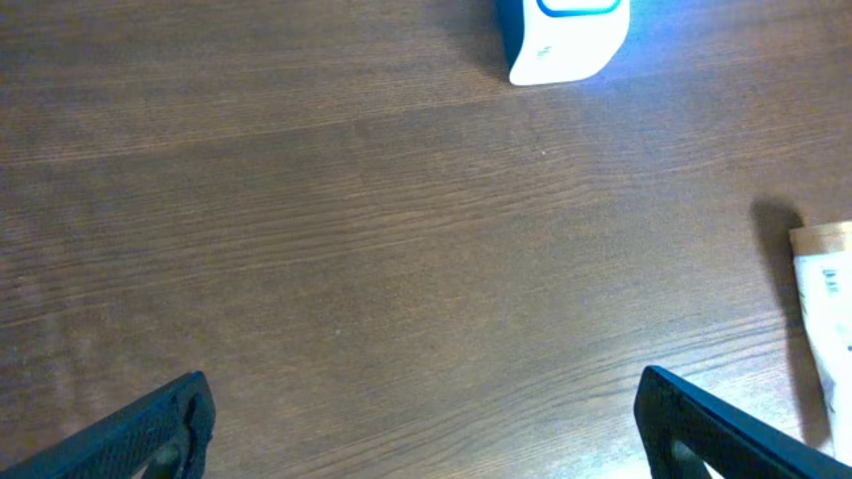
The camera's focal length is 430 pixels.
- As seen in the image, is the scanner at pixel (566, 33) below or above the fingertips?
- above
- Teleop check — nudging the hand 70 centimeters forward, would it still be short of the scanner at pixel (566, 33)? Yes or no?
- no
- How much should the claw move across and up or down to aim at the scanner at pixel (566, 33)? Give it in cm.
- 10.6 centimeters right, then 7.0 centimeters up
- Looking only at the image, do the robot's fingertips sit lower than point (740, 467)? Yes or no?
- no
